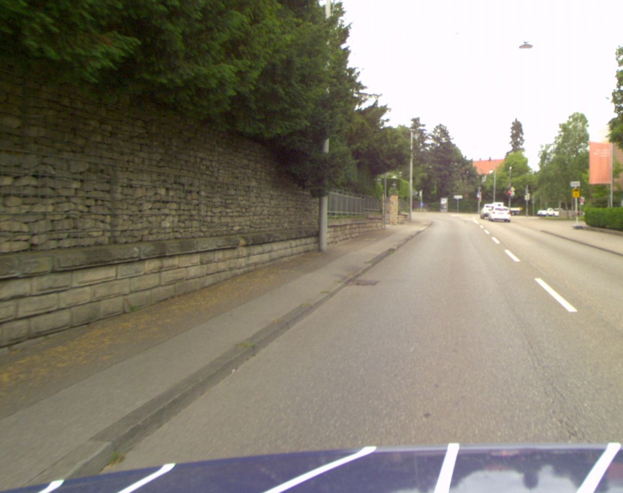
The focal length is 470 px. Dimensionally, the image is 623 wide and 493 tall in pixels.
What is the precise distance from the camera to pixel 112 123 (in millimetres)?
7211

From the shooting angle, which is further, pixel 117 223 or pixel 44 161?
pixel 117 223

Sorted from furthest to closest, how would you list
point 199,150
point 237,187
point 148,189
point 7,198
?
point 237,187 > point 199,150 > point 148,189 > point 7,198

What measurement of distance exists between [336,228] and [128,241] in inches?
400

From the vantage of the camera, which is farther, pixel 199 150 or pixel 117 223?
pixel 199 150

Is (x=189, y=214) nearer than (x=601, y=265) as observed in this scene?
Yes

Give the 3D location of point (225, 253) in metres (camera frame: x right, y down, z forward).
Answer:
(-1.33, 0.09, 9.11)

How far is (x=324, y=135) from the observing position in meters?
11.1

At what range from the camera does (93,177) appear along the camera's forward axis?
663cm

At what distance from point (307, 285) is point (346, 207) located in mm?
9082

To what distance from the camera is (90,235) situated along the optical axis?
6.65 m

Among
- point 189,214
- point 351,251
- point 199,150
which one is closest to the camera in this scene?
point 189,214

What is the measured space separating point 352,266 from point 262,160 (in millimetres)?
3372

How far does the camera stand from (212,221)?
9.28m

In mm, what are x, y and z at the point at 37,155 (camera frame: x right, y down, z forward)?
(-2755, -1015, 6148)

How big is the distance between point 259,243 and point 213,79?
17.7ft

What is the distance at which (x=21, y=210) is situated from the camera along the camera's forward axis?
5.78m

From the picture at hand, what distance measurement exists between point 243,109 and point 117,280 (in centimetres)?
298

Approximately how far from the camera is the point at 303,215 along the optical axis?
13874mm

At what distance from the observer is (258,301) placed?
8318 mm

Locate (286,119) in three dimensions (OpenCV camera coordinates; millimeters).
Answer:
(-333, -2179, 8498)

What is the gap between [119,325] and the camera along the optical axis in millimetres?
6946

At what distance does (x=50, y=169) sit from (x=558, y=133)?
49.0 meters
